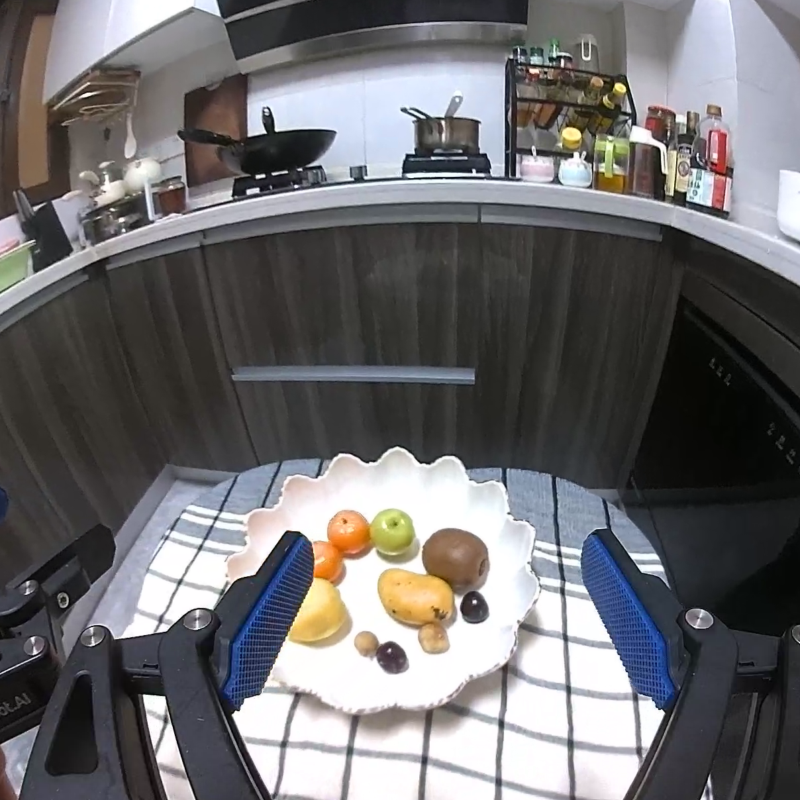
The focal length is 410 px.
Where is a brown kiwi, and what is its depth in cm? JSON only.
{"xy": [453, 554], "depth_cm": 35.7}
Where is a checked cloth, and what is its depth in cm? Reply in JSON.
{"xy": [545, 743], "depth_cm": 25.0}
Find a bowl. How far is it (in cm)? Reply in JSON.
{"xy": [438, 495], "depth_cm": 44.0}
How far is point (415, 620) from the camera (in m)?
0.328
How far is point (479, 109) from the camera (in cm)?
96.5
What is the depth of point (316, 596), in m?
0.314
